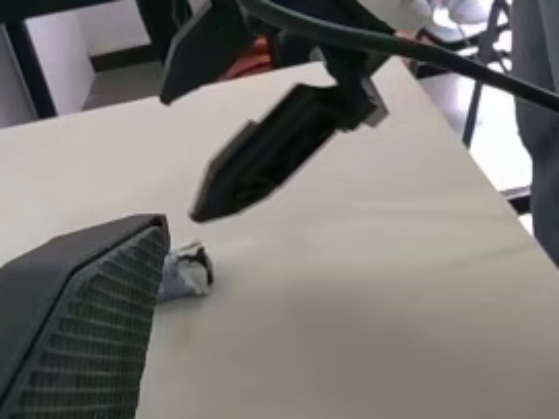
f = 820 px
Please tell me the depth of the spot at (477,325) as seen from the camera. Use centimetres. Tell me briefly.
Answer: 33.3cm, roughly.
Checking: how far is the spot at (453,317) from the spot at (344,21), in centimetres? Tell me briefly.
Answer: Looks like 13.4cm.
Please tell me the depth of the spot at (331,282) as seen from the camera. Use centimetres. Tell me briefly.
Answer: It's 38.2cm away.
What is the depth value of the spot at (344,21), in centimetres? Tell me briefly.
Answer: Maybe 29.6cm.
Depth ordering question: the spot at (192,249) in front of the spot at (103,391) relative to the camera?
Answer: nope
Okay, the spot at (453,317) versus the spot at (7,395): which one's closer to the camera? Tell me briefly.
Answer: The spot at (7,395), it seems.
